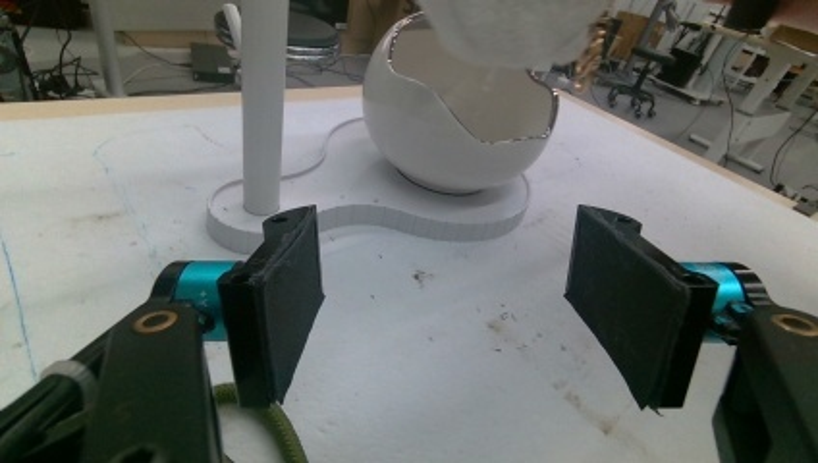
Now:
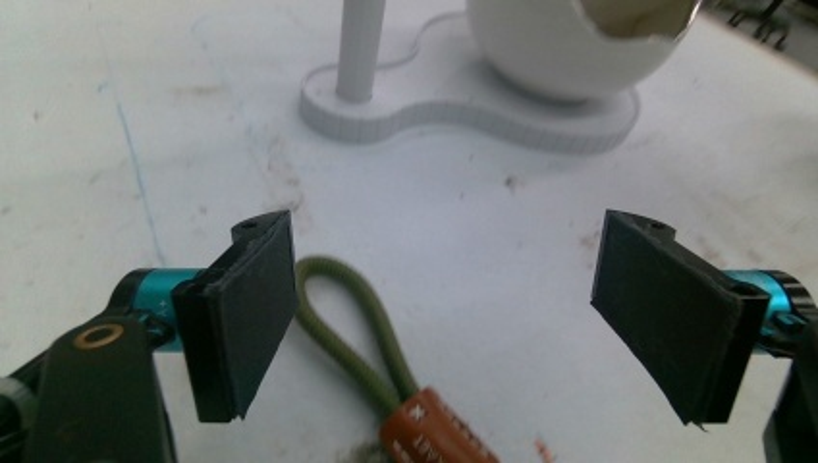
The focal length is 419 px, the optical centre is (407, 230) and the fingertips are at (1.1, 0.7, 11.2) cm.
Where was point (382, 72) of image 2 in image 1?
[290, 180]
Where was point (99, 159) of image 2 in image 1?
out of view
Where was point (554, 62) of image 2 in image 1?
[445, 162]
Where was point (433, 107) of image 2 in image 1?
[340, 210]
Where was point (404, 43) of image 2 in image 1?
[311, 150]
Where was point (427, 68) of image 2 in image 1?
[334, 173]
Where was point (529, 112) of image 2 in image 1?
[431, 206]
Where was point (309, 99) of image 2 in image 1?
[216, 216]
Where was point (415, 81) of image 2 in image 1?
[323, 187]
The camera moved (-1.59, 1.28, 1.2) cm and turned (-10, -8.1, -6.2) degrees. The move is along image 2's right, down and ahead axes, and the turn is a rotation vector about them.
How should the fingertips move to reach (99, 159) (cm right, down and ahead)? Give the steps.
In image 1: out of view, so can't triangulate
Estimated depth ≈ 17.9 cm
Right of the camera ≈ -13.3 cm
Down from the camera ≈ -3.1 cm
From the fingertips = (right, down, depth) - fingertips = (-13.3, -3.1, 17.9) - (1.1, 0.7, 11.2) = (-14.4, -3.8, 6.7) cm
Is that point where the fingertips would close? no
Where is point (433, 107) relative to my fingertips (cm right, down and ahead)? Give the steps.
In image 1: (340, 210)
Lens distortion: small
Corrected for the turn = (340, 210) rotated by (10, 8.1, 6.2) degrees = (405, 132)
Disparity in x = 405 - 433 = -28 px
Pixels from centre = 405 - 407 = -2 px
Depth = (focal length · move right - pixels from centre · move ahead) / disparity = (419 · (-1.59) - (-2) · 1.2) / (-28) = (-666.21 - (-2.4)) / (-28) = -663.81 / (-28) = 23.7 cm
Right of the camera = (x - centre x) · depth / focal length = (433 - 407) · 23.7 / 419 = 1.5 cm
Down from the camera = (y - centre y) · depth / focal length = (107 - 230) · 23.7 / 419 = -7.0 cm
From the fingertips = (right, down, depth) - fingertips = (1.5, -7.0, 23.7) - (1.1, 0.7, 11.2) = (0.4, -7.7, 12.5) cm
Is that point where the fingertips would close? no
